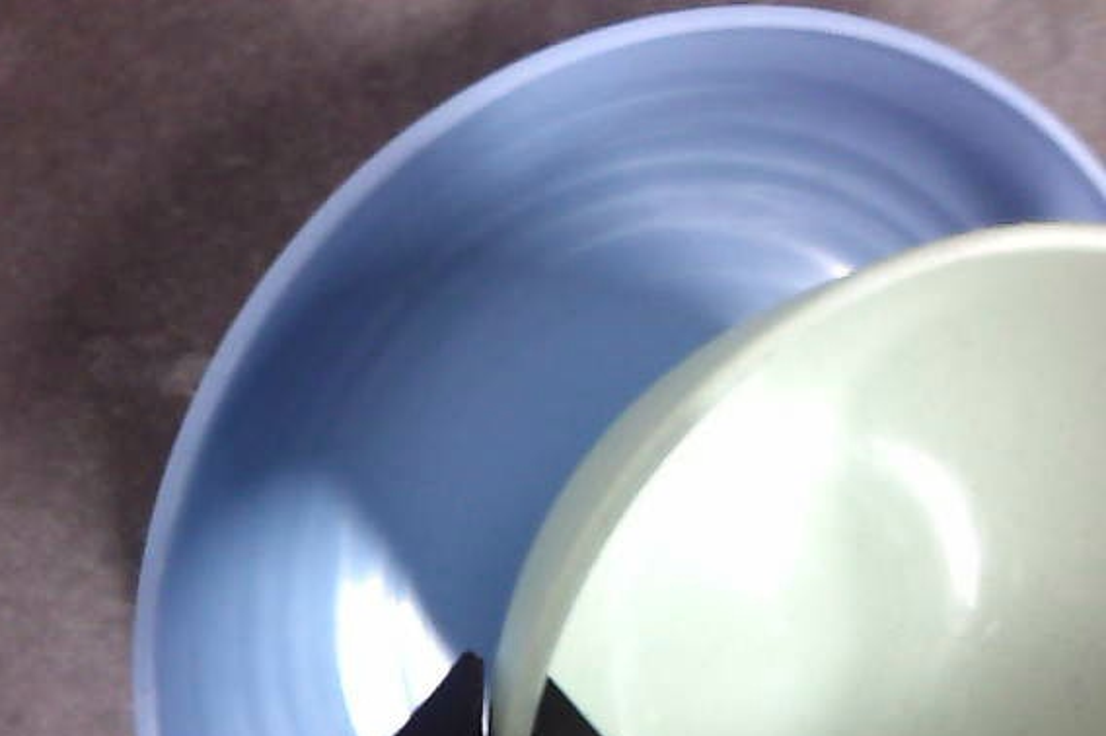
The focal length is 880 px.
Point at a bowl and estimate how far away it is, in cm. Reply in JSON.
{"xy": [645, 184], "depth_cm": 15.6}
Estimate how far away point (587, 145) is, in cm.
14.6
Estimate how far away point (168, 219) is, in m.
0.14
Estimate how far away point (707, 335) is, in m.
0.17
